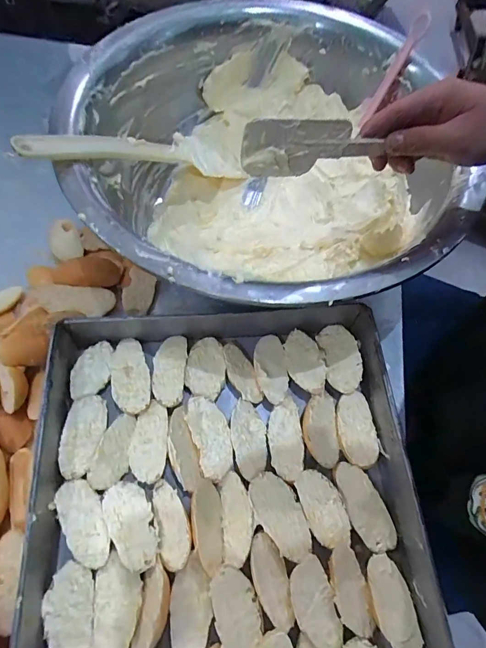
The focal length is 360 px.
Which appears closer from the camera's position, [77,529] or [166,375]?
[77,529]

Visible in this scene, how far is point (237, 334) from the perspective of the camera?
46.8 centimetres

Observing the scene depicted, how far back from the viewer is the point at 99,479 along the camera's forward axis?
0.362 metres

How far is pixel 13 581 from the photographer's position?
302 mm

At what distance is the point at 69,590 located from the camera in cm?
31.8

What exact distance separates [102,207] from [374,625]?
484 mm

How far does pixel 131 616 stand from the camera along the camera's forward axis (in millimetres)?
315

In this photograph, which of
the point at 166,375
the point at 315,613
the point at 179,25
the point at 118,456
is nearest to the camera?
the point at 315,613

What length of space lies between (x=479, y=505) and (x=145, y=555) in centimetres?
29.0

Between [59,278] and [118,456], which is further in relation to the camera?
[59,278]

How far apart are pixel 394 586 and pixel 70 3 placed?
1.994 meters

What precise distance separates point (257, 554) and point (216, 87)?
0.642 m

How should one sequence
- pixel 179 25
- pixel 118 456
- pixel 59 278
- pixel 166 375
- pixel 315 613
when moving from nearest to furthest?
pixel 315 613 → pixel 118 456 → pixel 166 375 → pixel 59 278 → pixel 179 25

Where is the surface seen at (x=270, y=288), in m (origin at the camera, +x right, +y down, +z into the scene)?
(0.025, -0.031, 0.330)

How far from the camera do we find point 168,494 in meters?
0.367

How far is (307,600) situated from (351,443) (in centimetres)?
16.1

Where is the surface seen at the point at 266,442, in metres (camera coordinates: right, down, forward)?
(0.027, 0.135, 0.399)

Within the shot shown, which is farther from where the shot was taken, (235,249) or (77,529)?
(235,249)

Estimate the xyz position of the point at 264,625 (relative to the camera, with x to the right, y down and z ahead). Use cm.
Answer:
(2.0, 28.2, 31.4)

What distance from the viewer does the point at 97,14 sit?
1.595 metres

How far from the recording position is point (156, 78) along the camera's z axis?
52.9cm

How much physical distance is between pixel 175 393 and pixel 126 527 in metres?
0.144

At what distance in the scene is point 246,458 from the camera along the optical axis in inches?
15.11
